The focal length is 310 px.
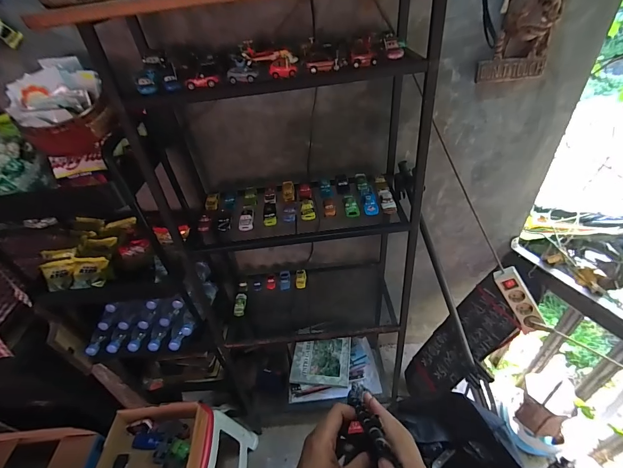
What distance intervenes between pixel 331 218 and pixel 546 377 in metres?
1.068

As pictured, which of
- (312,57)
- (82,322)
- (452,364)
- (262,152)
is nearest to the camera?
(312,57)

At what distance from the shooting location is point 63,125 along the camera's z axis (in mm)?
627

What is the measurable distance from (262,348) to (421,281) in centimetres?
80.2

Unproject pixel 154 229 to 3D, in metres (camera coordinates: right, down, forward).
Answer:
(-0.481, -0.014, 0.944)

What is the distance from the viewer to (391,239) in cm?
112.0

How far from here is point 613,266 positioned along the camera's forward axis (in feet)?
3.014

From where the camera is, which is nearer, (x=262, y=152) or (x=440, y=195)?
(x=262, y=152)

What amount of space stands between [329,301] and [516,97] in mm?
970

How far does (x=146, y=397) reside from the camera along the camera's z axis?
1.204 meters

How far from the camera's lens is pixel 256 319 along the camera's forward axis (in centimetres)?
138.5

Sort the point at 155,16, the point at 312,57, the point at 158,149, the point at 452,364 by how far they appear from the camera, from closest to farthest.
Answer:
1. the point at 312,57
2. the point at 155,16
3. the point at 158,149
4. the point at 452,364

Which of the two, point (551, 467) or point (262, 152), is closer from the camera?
point (262, 152)

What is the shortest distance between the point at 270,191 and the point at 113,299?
622 millimetres

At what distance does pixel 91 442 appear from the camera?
3.917 feet

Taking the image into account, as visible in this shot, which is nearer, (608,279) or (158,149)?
(158,149)

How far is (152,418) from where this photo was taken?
0.964 meters

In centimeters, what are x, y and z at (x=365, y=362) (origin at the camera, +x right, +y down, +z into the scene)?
(22.4, 53.5, 128.8)

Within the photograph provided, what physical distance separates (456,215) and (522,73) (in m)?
0.445

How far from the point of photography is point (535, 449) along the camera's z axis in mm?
1206

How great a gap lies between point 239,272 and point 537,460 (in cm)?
140.6

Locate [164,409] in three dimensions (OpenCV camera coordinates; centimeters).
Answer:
(-45.4, 54.3, 95.4)

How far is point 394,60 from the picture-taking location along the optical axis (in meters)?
0.555
